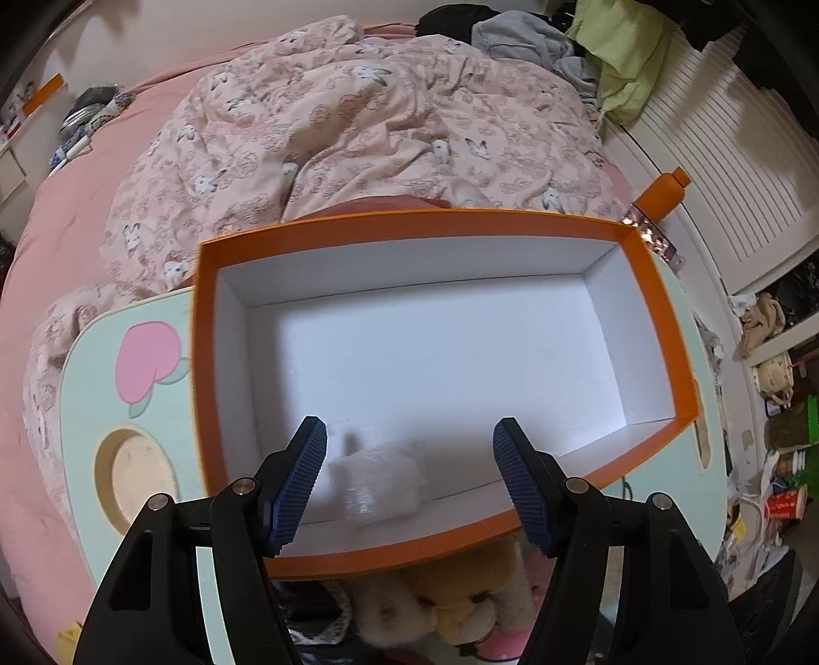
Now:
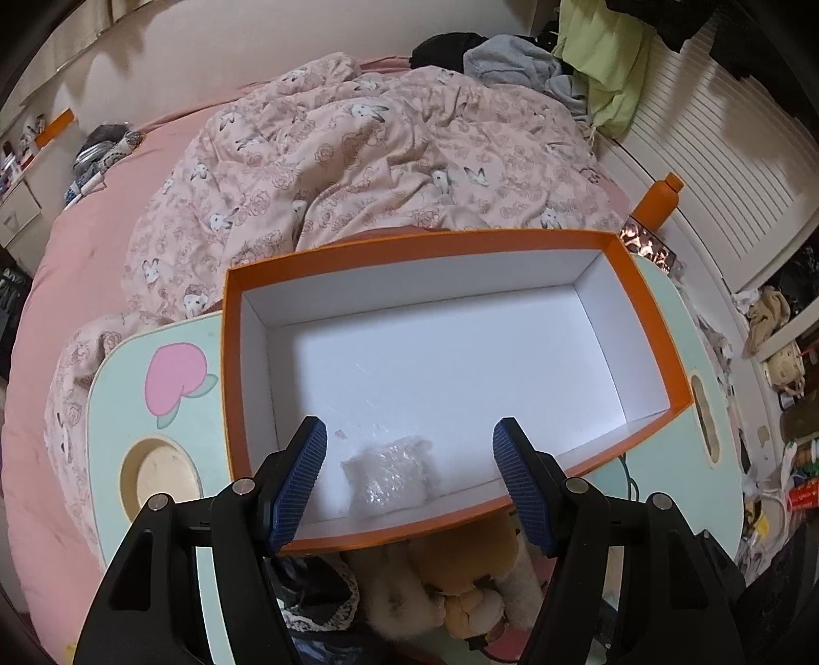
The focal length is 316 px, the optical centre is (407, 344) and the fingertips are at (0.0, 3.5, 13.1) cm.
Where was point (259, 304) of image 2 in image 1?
[238, 281]
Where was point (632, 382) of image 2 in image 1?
[636, 384]
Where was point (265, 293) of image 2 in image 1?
[245, 270]
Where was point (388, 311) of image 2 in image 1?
[381, 292]
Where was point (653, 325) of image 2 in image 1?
[667, 328]
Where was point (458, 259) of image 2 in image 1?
[460, 240]
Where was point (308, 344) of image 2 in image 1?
[293, 325]
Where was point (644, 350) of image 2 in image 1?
[654, 353]
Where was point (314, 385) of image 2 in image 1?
[297, 372]
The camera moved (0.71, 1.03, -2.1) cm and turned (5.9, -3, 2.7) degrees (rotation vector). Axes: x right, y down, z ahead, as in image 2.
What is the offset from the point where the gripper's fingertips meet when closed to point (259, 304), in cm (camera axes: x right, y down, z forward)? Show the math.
Same point in image 1: (238, 281)
Lens distortion: too large to triangulate
Estimated depth ≈ 16.1 cm
Right of the camera ≈ -8.3 cm
Down from the camera ≈ -2.2 cm
Offset = (right, down, depth) - fingertips = (-8.3, -2.2, 16.1) - (0.0, 3.5, 13.1) = (-8.3, -5.7, 3.0) cm
Would the fingertips close on that exact spot? no
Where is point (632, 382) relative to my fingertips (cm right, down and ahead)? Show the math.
Same point in image 1: (636, 384)
Lens distortion: too large to triangulate
Estimated depth ≈ 18.2 cm
Right of the camera ≈ 16.0 cm
Down from the camera ≈ 2.7 cm
Offset = (right, down, depth) - fingertips = (16.0, 2.7, 18.2) - (0.0, 3.5, 13.1) = (16.0, -0.8, 5.1) cm
Would the fingertips close on that exact spot? no
